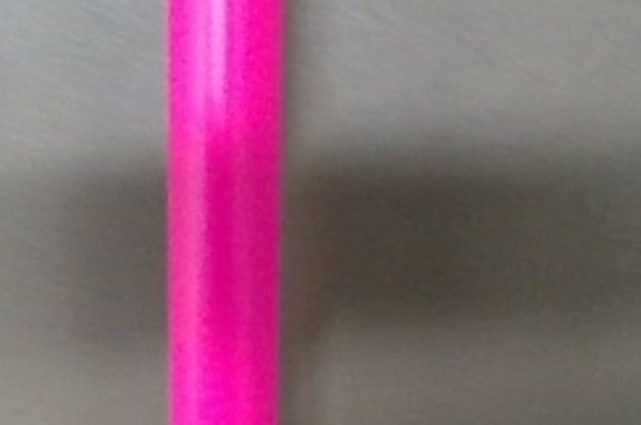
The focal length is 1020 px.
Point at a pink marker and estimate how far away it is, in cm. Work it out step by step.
Location: (224, 140)
Endpoints: (169, 191), (279, 191)
Apparent size = 279 − 169 = 110 px
Physical size ≈ 1.4 cm
Depth = focal length × physical size ÷ apparent size = 1020 × 1.4 ÷ 110 = 13.0 cm
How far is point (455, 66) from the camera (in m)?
0.15
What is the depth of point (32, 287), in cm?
15.7
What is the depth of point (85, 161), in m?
0.15
